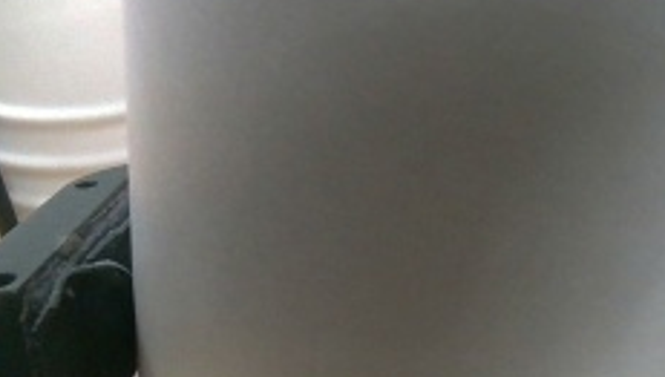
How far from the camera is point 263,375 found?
5.8 centimetres

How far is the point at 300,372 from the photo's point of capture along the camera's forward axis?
5.6 centimetres

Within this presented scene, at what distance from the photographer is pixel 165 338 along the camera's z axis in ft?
0.219

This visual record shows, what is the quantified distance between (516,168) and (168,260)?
3.5 cm

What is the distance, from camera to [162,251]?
0.203 feet

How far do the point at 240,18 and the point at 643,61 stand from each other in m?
0.028

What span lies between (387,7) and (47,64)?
0.159 metres

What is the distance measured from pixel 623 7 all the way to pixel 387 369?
34 millimetres

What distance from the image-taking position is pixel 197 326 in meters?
0.061

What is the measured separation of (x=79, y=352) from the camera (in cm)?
7.6

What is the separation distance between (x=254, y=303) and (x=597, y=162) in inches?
1.21

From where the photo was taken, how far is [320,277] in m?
0.051

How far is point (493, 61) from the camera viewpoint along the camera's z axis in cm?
4.1

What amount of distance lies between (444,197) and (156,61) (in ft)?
0.087

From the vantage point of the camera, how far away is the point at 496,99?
0.042 metres

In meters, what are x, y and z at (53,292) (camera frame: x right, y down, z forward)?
(-0.032, 0.012, 0.073)

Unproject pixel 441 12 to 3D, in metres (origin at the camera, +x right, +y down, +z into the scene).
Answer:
(0.007, -0.011, 0.040)

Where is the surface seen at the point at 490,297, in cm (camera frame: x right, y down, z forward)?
(1.3, 0.9, 5.0)
